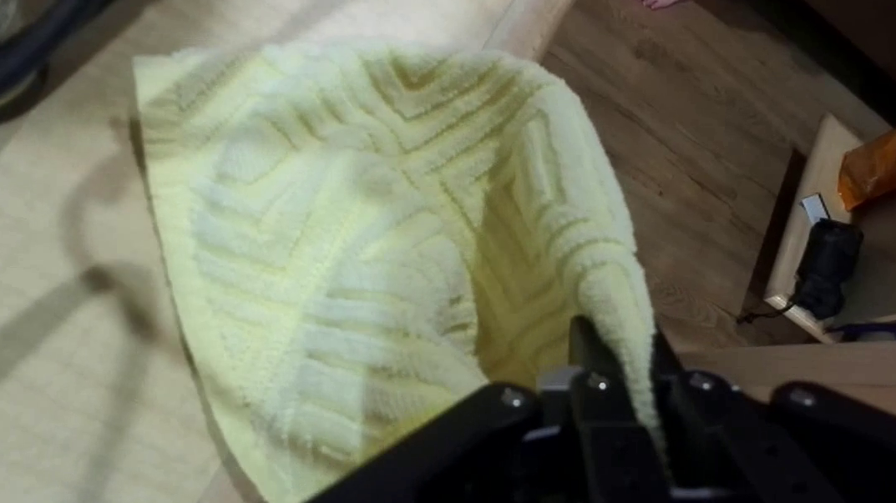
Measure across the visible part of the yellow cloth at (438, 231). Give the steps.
Actual size ~ 13.5 cm
Endpoints: (174, 293), (620, 190)
Size in pixels = sqrt((620 - 174)**2 + (293 - 190)**2) = 458 px
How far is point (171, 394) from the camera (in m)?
0.180
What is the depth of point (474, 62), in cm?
20.3
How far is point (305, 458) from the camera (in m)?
0.177
